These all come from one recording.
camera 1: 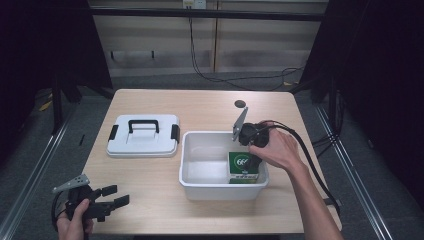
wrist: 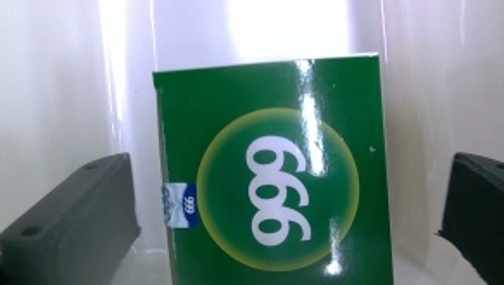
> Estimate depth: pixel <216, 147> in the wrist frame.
Estimated at 4.9 inches.
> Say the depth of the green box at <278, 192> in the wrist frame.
4.9 inches.
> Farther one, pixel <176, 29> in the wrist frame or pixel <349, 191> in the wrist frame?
Looks like pixel <176, 29> in the wrist frame.
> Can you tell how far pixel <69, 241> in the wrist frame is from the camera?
Pixel <69, 241> in the wrist frame sits about 2.7 inches away.
